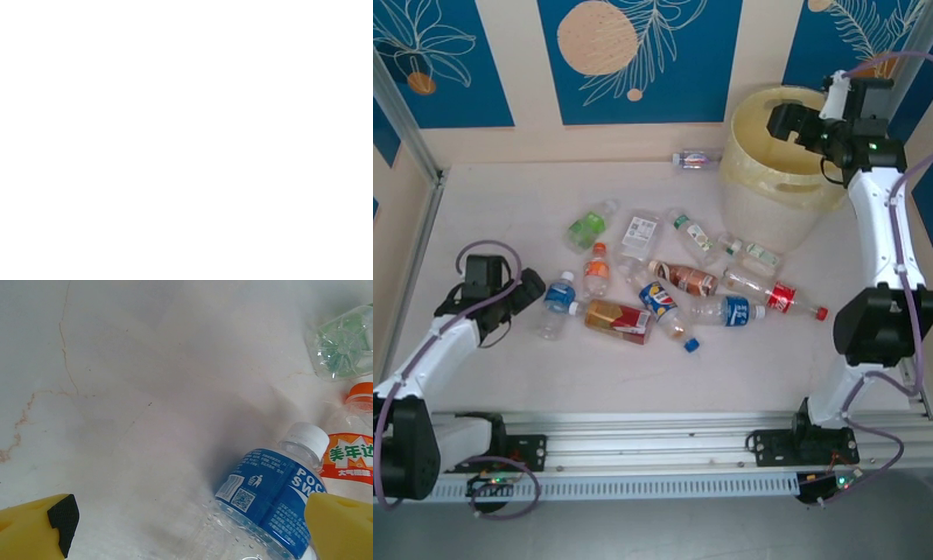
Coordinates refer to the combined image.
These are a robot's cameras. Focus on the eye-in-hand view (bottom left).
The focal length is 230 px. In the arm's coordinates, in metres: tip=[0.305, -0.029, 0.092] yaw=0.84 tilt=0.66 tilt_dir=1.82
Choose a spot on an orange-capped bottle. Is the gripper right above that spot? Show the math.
Orange-capped bottle: pixel (352, 455)
Spot straight below the gripper: (148, 477)
Offset right in the picture: about 0.160 m
Offset up in the picture: about 0.013 m
Picture right, in the arm's axes = (cos(yaw), sin(yaw)) = (cos(0.84), sin(0.84)) = (0.667, 0.745)
Picture up, in the arm's axes = (-sin(yaw), cos(yaw)) = (-0.745, 0.667)
Move = offset right * picture right + offset up * picture up = 0.160 * (0.667, 0.745) + 0.013 * (-0.745, 0.667) = (0.097, 0.128) m
New position = tip + move = (0.305, -0.029) + (0.097, 0.128) = (0.402, 0.099) m
Length of the move = sqrt(0.097^2 + 0.128^2) = 0.161 m
Lined up (within 0.02 m)? 0.161 >= 0.02, so no
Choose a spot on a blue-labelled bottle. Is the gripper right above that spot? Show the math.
Blue-labelled bottle: pixel (271, 496)
Spot straight below the gripper: (148, 477)
Offset right in the picture: about 0.061 m
Offset up in the picture: about -0.007 m
Picture right, in the arm's axes = (cos(yaw), sin(yaw)) = (cos(0.84), sin(0.84)) = (0.667, 0.745)
Picture up, in the arm's axes = (-sin(yaw), cos(yaw)) = (-0.745, 0.667)
Move = offset right * picture right + offset up * picture up = 0.061 * (0.667, 0.745) + (-0.007) * (-0.745, 0.667) = (0.046, 0.041) m
New position = tip + move = (0.305, -0.029) + (0.046, 0.041) = (0.351, 0.012) m
Length of the move = sqrt(0.046^2 + 0.041^2) = 0.062 m
Lined up (within 0.02 m)? 0.062 >= 0.02, so no
